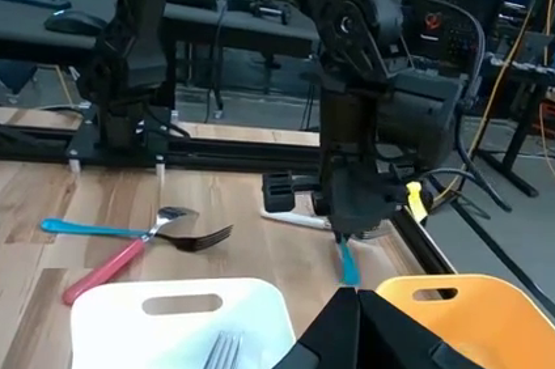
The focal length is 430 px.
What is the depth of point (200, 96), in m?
3.335
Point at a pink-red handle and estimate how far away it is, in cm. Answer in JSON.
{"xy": [107, 270], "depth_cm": 40.7}
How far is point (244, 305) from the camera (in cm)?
32.6
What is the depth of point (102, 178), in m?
0.556
